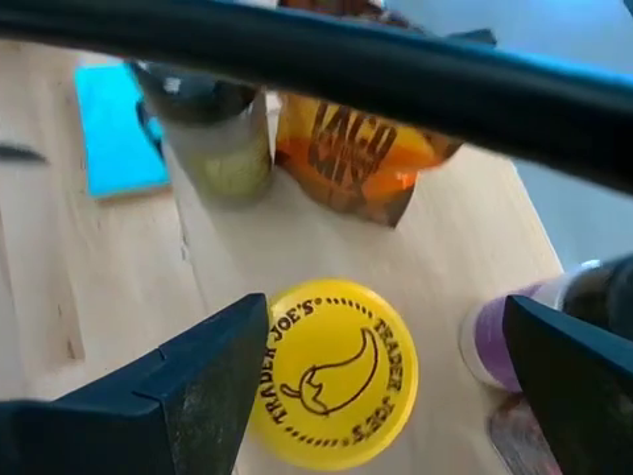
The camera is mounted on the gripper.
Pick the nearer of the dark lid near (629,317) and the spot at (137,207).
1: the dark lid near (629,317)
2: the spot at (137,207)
1
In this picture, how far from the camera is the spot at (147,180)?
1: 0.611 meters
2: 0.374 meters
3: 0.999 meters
2
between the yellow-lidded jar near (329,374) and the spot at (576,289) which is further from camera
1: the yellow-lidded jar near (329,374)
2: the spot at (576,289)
2
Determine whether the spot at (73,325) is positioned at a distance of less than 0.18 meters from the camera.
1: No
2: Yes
1
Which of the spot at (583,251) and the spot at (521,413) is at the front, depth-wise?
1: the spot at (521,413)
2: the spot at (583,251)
1
